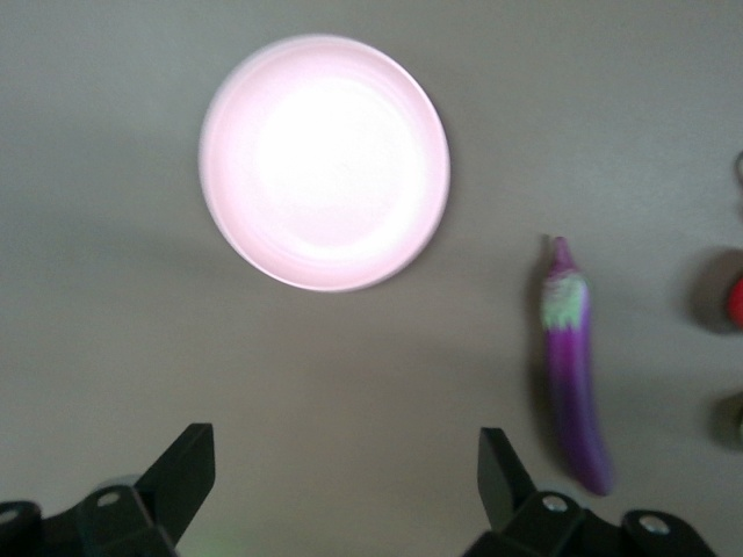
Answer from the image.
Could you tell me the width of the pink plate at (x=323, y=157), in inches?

~7.9 in.

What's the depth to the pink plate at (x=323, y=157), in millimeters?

~378 mm.

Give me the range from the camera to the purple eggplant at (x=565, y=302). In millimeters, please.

~368 mm.

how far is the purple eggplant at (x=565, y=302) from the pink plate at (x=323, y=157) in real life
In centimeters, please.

~23.4 cm.

